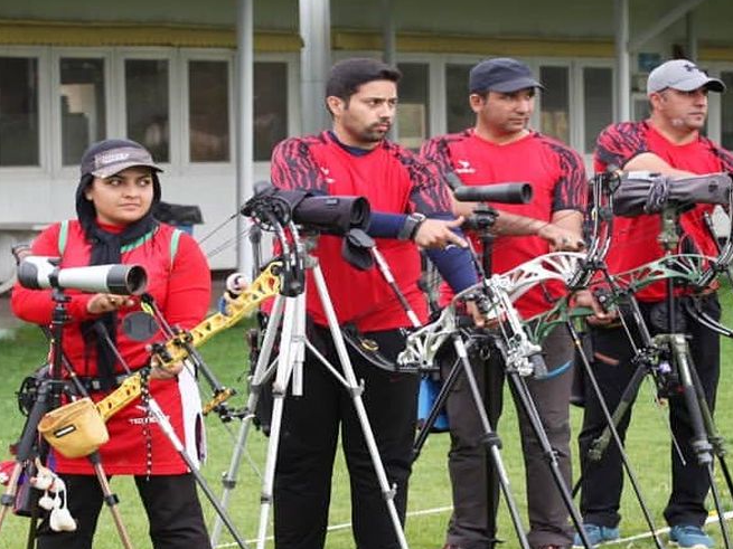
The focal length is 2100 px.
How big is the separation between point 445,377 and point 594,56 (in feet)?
61.1

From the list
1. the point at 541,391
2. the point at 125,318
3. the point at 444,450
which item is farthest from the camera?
the point at 444,450

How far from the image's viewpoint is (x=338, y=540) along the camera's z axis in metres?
8.98

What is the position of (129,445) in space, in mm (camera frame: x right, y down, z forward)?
(-746, 538, 6582)

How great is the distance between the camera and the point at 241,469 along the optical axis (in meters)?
11.0

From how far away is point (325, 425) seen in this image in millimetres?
7381

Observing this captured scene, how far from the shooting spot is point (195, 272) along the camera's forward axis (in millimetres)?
6687

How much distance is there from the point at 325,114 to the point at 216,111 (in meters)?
1.23

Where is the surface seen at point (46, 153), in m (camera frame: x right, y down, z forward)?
(-3.24, -1.22, 21.22)

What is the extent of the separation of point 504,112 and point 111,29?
1350 cm

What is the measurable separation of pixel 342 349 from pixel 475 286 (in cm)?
64

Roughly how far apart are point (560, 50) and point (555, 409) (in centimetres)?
1796

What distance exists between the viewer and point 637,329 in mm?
8603

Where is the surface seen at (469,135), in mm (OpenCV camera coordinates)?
(404, -545, 8276)

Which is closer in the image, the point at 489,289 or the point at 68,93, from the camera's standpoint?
the point at 489,289

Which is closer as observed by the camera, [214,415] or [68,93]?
[214,415]

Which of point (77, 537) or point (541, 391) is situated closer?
point (77, 537)

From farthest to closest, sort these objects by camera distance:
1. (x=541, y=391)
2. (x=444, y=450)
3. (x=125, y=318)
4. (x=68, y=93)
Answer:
(x=68, y=93)
(x=444, y=450)
(x=541, y=391)
(x=125, y=318)

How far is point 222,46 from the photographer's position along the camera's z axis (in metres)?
22.2

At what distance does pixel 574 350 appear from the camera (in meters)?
8.49

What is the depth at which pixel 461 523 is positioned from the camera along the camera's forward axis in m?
8.26

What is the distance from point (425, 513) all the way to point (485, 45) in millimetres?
15668

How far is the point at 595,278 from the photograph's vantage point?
8249 mm
